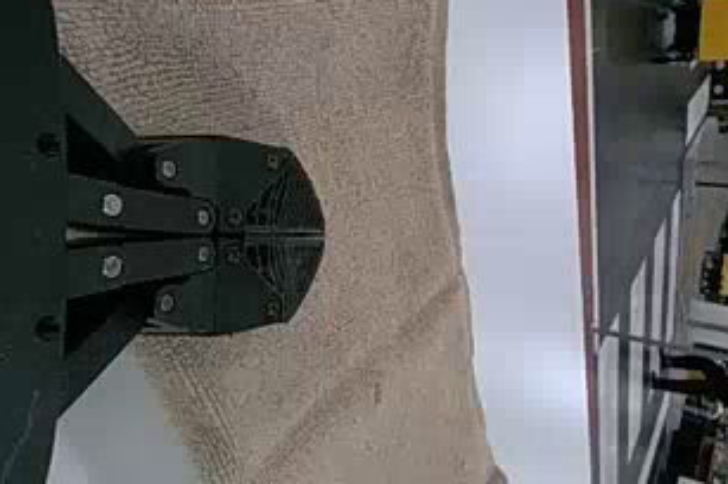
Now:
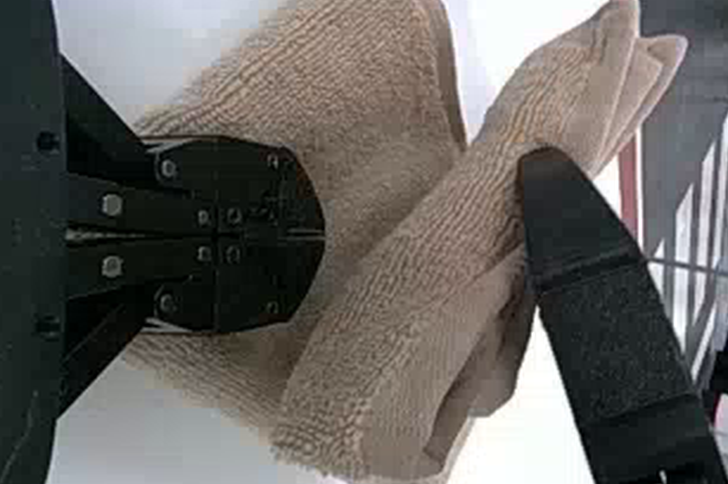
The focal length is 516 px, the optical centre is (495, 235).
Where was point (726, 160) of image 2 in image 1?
[676, 238]
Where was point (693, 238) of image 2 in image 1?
[647, 313]
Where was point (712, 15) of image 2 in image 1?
[659, 105]
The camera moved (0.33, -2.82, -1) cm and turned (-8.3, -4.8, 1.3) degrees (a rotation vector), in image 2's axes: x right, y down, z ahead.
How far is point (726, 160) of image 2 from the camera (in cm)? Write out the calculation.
Same point in image 1: (676, 238)
Lens distortion: small
Without the rotation = (676, 238) rotated by (8.3, 4.8, -1.3) degrees = (728, 157)
Shift in y = 157 − 160 = -3 px, too small to triangulate
Depth ≈ 625.7 cm
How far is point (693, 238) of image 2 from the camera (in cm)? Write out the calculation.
Same point in image 1: (647, 313)
Lens distortion: small
Without the rotation = (647, 313) rotated by (8.3, 4.8, -1.3) degrees = (694, 235)
Shift in y = 235 − 238 = -3 px, too small to triangulate
Depth ≈ 529.8 cm
